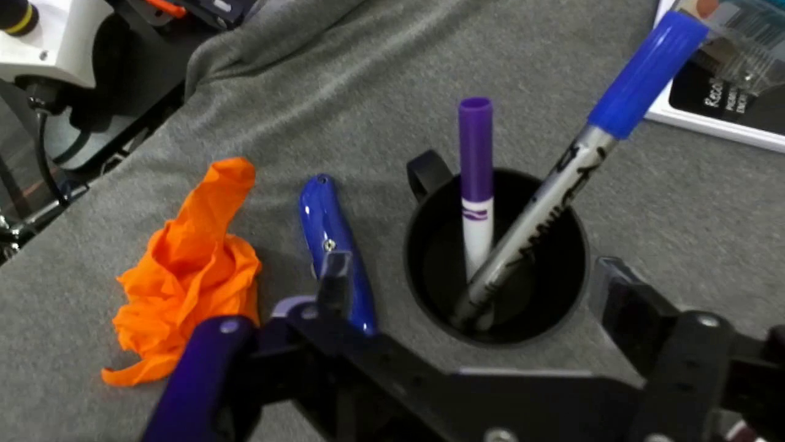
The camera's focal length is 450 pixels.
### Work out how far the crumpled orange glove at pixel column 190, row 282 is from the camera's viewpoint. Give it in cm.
29.2 cm

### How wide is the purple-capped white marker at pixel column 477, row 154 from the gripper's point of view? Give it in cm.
1.4 cm

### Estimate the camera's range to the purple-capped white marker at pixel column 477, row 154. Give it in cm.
19.3 cm

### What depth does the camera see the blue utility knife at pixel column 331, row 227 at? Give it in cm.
33.1 cm

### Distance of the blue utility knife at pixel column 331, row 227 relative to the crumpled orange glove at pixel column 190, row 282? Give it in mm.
101 mm

